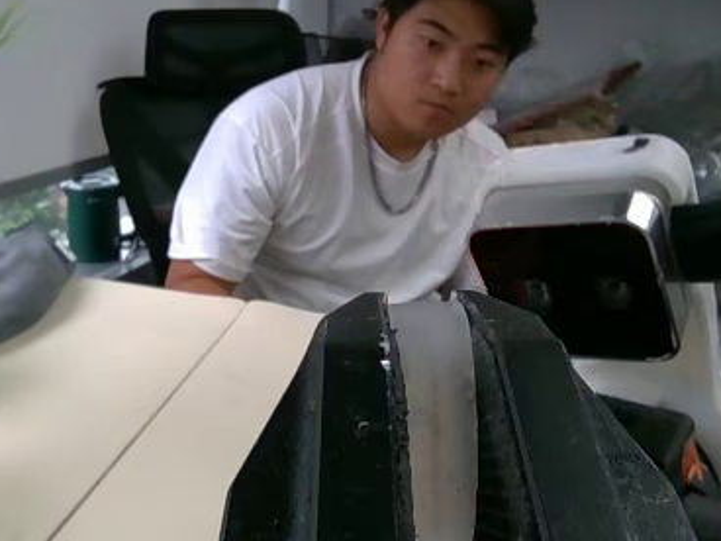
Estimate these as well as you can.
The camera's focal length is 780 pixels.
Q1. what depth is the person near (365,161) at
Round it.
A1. The camera is 105 centimetres from the person near (365,161).

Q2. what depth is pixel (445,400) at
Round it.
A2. The camera is 8 centimetres from pixel (445,400).

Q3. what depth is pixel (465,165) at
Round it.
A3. The camera is 111 centimetres from pixel (465,165).

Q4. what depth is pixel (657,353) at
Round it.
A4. The camera is 17 centimetres from pixel (657,353).

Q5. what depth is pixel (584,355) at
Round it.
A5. The camera is 18 centimetres from pixel (584,355).

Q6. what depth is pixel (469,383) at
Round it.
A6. The camera is 8 centimetres from pixel (469,383).

